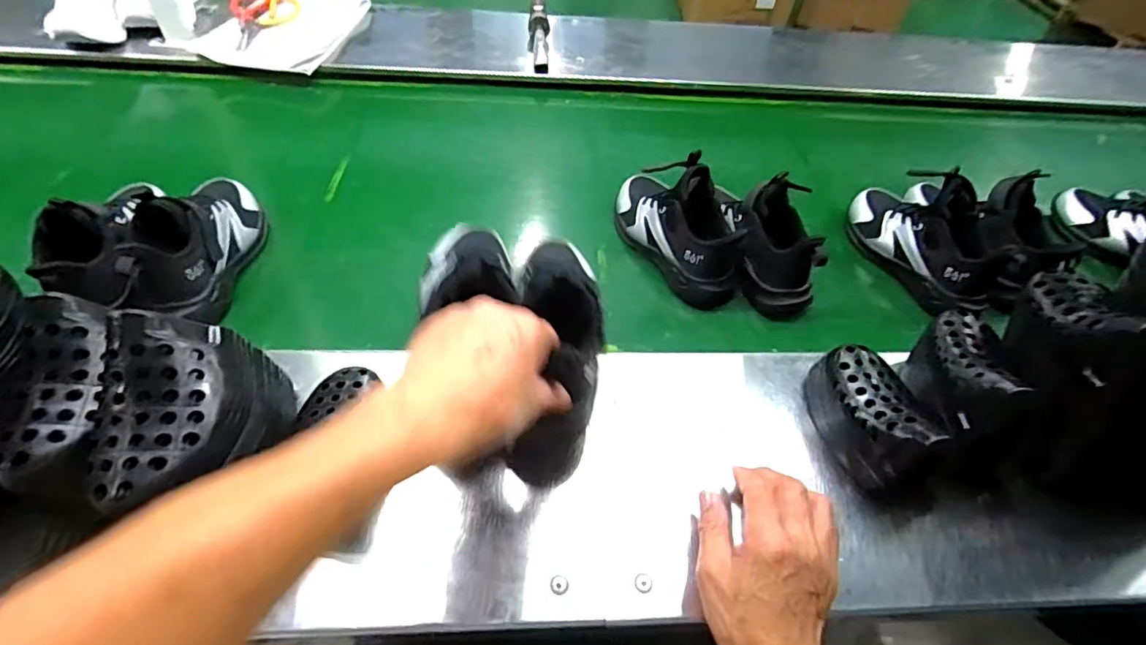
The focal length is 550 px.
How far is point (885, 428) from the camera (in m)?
0.43
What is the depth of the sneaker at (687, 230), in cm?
62.7
